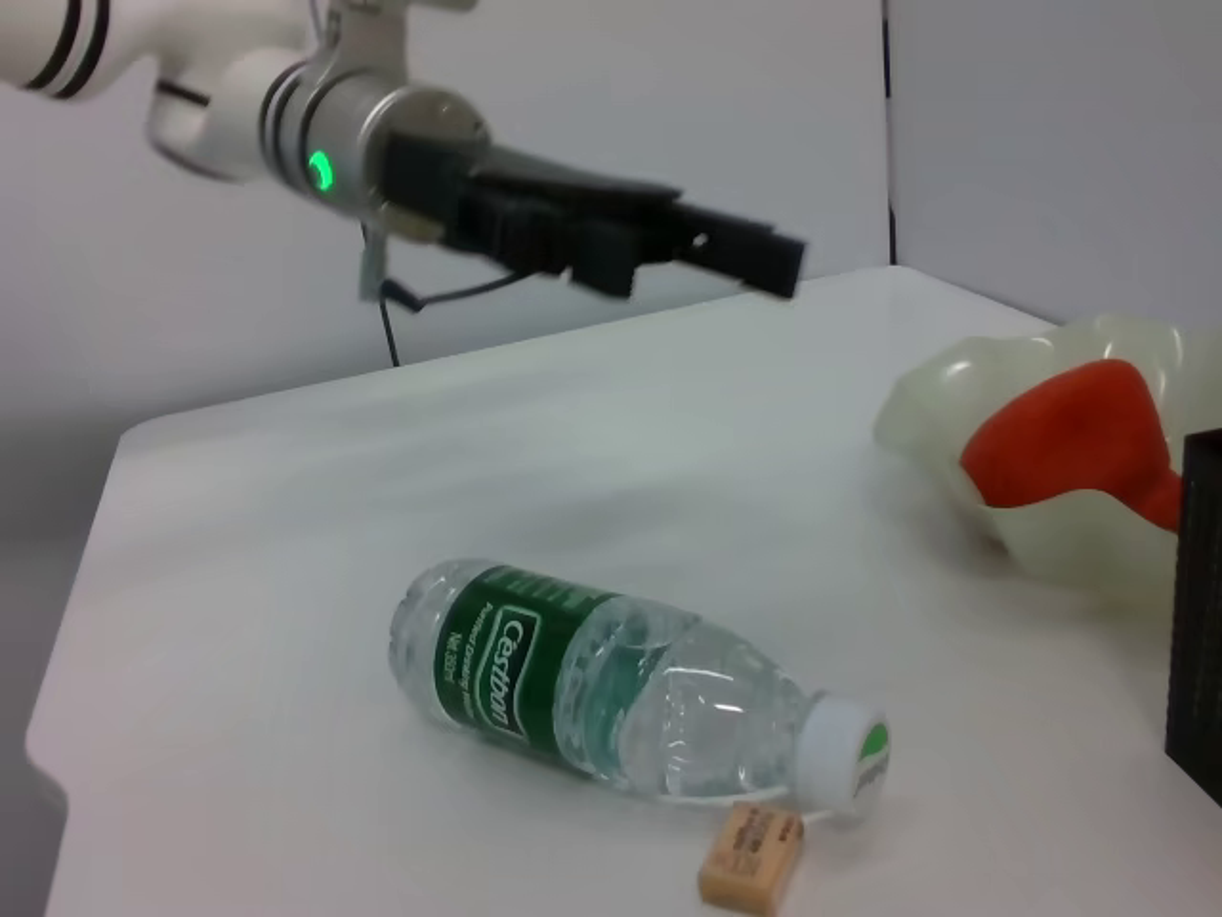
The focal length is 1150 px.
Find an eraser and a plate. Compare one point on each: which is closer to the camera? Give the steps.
Eraser: pixel (749, 862), depth: about 33.8 cm
Plate: pixel (1089, 533), depth: about 42.7 cm
Comparison: 33.8 < 42.7
Closer: eraser
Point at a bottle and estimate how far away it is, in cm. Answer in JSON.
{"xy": [611, 673], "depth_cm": 36.5}
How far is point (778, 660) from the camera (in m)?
0.45
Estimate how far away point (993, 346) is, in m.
0.58
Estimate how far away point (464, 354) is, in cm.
86.0
